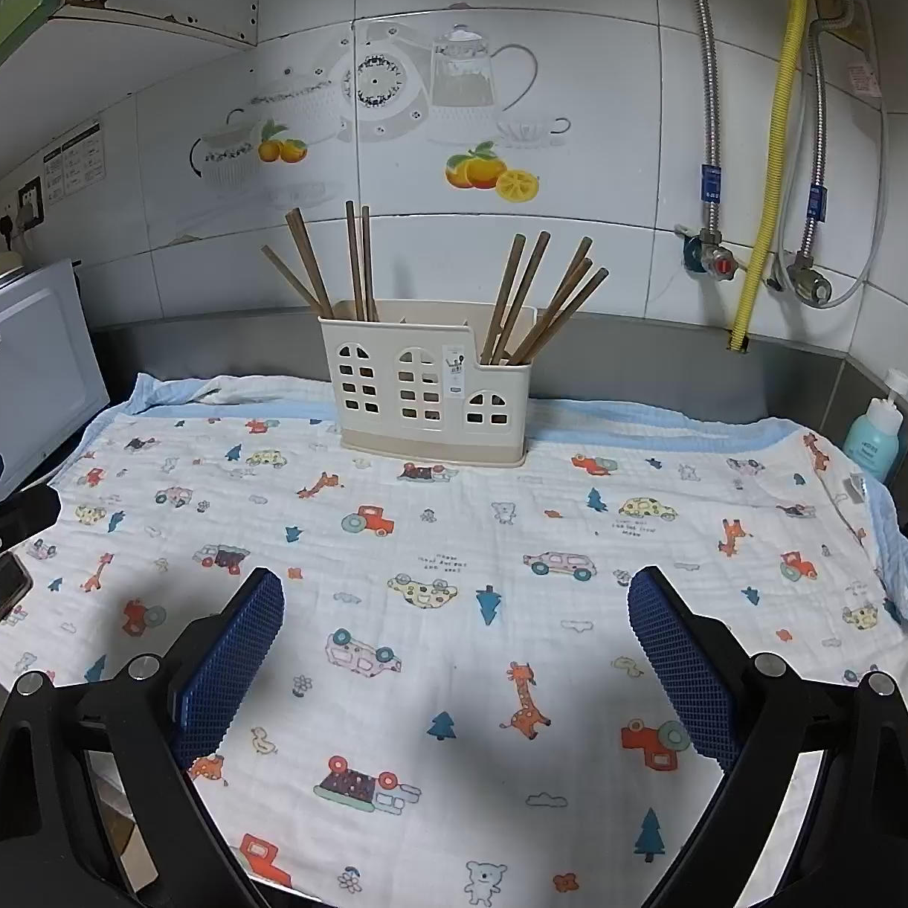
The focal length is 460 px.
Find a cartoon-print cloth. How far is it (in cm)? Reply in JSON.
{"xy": [455, 724], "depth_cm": 23.6}
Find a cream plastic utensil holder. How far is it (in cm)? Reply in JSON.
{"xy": [414, 393], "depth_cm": 41.7}
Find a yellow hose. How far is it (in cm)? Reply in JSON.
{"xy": [770, 201], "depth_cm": 35.5}
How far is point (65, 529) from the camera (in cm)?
35.4
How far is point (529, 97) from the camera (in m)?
0.371
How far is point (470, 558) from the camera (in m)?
0.347
